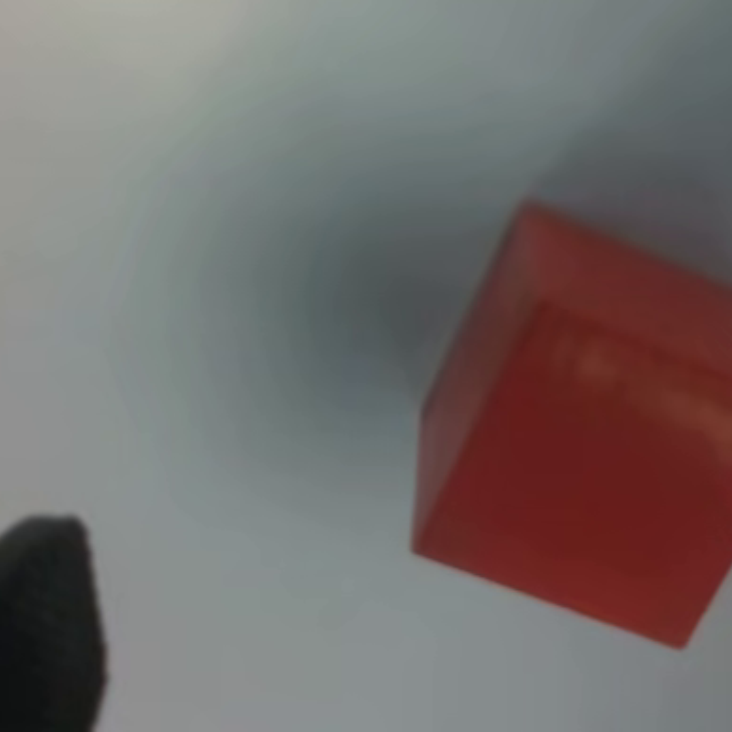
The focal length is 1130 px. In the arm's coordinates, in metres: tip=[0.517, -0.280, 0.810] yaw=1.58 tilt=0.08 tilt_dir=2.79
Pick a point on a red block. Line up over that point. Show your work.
Red block: at (614, 431)
Going straight down, the gripper lands at: (490, 477)
Offset right in the image ≈ 0.015 m
Offset up in the image ≈ 0.006 m
Image right, in the arm's axes = (cos(yaw), sin(yaw)) = (cos(1.58), sin(1.58)) = (-0.009, 1.000)
Image up, in the arm's axes = (-sin(yaw), cos(yaw)) = (-1.000, -0.009)
Move = offset right * image right + offset up * image up = 0.015 * (-0.009, 1.000) + 0.006 * (-1.000, -0.009) = (-0.006, 0.015) m
Target = tip + move = (0.517, -0.280) + (-0.006, 0.015) = (0.511, -0.265) m
Length of the move = sqrt((-0.006)^2 + 0.015^2) = 0.016 m
Lined up before the move (within 0.02 m)? 0.016 < 0.02, so yes
